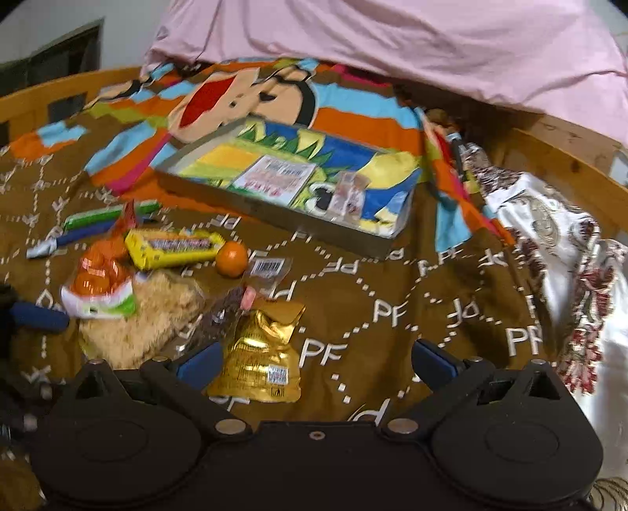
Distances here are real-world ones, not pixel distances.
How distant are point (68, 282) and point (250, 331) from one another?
179mm

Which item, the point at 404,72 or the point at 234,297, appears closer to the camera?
the point at 234,297

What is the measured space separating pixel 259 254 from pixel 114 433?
0.872 ft

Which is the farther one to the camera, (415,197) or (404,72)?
(404,72)

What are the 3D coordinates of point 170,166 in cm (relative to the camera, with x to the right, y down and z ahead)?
(-22.8, -16.2, 39.4)

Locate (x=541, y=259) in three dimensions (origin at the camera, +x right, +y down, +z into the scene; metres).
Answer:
(0.237, -0.012, 0.244)

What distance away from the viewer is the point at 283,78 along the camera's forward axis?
0.579 m

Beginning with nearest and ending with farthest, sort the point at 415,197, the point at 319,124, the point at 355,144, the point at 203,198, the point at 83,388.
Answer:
the point at 83,388, the point at 203,198, the point at 415,197, the point at 355,144, the point at 319,124

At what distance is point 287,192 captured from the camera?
15.37 inches

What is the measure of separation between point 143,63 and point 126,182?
67.9 centimetres

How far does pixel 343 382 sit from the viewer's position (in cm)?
18.7

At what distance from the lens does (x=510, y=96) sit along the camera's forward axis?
1.565ft

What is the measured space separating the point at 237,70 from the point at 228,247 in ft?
1.994

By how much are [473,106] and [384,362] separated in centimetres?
88.7

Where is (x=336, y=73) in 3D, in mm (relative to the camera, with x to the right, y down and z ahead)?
(46, -478, 596)

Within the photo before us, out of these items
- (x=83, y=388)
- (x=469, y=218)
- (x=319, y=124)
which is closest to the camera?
(x=83, y=388)

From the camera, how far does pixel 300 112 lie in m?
0.551

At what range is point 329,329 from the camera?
0.224 meters

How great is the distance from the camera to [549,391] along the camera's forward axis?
6.1 centimetres

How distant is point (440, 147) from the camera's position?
0.481 m

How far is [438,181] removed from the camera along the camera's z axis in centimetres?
40.3

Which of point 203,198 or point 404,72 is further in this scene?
point 404,72
